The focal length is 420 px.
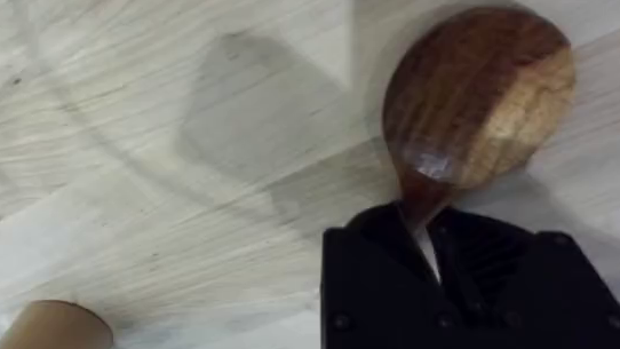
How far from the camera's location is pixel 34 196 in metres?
0.220

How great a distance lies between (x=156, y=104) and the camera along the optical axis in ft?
0.613

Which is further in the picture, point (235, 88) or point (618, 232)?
point (618, 232)

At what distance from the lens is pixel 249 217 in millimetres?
220

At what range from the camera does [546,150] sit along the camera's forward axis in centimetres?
18.8

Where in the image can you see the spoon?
(478,96)

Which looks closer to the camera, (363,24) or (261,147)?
(363,24)

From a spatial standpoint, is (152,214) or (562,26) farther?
(152,214)

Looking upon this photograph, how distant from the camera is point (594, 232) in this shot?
0.697 feet

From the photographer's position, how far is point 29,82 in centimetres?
18.5

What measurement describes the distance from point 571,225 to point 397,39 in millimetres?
136

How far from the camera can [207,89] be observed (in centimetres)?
18.2

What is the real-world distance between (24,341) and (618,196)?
0.331 meters

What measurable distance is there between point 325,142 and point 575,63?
0.354 feet

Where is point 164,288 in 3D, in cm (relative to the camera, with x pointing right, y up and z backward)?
(-8.9, -7.0, -25.6)

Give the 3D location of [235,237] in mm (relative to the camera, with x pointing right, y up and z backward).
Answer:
(-41, -34, -229)

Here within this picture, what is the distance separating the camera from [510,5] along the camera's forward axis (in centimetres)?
15.5

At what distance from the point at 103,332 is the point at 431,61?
0.860 feet
